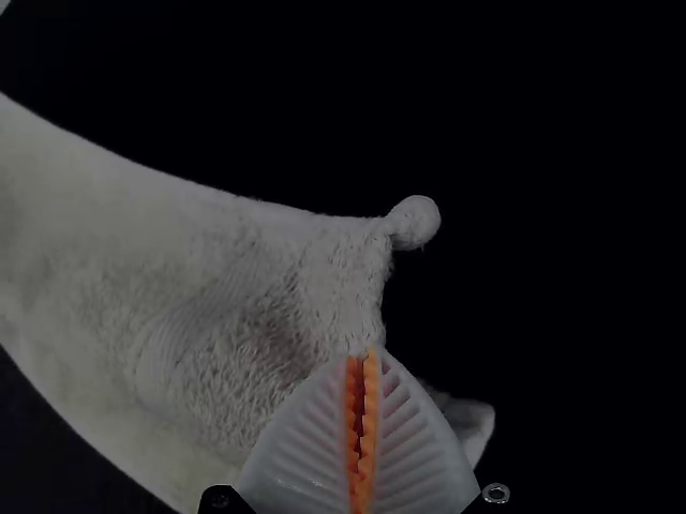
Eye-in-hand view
How far into the scene is pixel 60,448, counting from the camera? Round it.
27 centimeters.

How far apart are pixel 76,456 and pixel 442,214 in real space, point to point? Round it.
22 centimeters.

Find the distance between pixel 72,480 and the camera. Round it.
26 centimeters.

How far is pixel 442,214 from where the picture was taken? Round it.
25 centimeters.

If I drew a straight line from pixel 60,448 to pixel 118,478, how long would it be? Round it.
5 centimeters.

Is pixel 118,478 nearer than 53 centimeters to the camera or not?
Yes.

